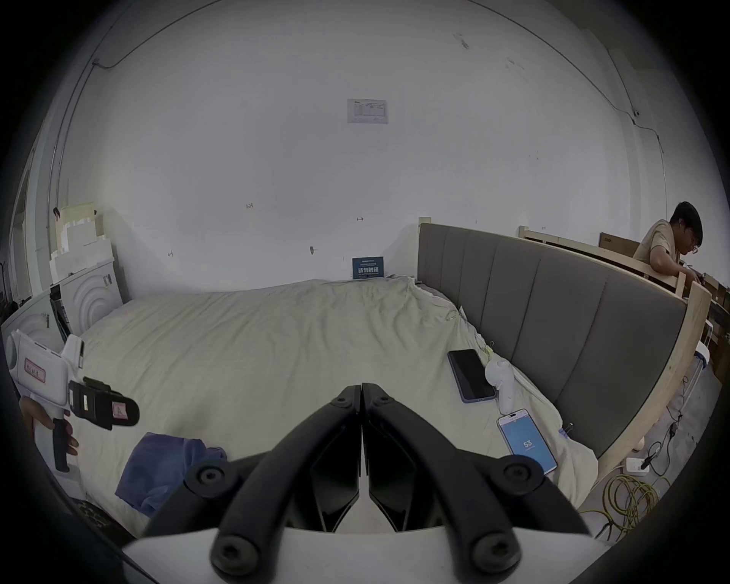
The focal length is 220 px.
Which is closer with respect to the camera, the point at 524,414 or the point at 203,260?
the point at 524,414

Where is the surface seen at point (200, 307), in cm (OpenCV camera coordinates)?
(-80.4, 7.3, 85.6)

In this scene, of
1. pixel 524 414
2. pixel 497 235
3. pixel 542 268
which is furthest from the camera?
pixel 497 235

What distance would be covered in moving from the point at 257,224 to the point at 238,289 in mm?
416

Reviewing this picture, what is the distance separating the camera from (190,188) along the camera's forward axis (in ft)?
3.015

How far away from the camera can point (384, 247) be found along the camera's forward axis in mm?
1222

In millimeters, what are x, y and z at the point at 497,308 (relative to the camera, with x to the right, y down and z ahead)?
(349, 41, 503)

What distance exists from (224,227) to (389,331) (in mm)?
1090

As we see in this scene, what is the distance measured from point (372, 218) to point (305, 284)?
518mm

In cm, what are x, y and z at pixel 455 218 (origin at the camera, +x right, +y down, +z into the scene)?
(55.3, -45.7, 120.9)

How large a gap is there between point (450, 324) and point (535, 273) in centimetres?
32.7

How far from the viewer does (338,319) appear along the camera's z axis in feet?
2.432

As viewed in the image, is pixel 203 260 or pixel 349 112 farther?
pixel 203 260

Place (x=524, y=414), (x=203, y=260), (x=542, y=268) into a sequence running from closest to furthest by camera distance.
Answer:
(x=524, y=414)
(x=542, y=268)
(x=203, y=260)

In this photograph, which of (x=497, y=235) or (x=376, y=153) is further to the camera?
(x=376, y=153)

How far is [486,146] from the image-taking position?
1058 millimetres

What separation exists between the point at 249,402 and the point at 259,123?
1319mm

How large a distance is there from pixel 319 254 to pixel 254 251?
1.253 feet

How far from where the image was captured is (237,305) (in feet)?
2.906

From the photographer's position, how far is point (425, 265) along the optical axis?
102.2cm

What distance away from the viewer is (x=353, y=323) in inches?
28.02

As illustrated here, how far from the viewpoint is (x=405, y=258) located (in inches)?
49.54

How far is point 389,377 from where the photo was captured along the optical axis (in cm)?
47.2
